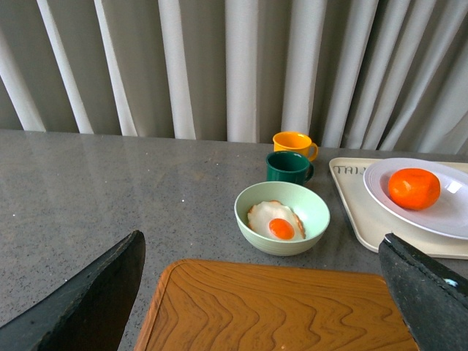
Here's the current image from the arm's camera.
**Question:** What forward distance along the gripper's pointing direction separates the fingertips from the orange at <413, 186>?
**Answer:** 12.2 inches

**Question:** how much do we shift the wrist sideways to center the fingers on the orange at <413, 186>
**Answer:** right: 10.7 inches

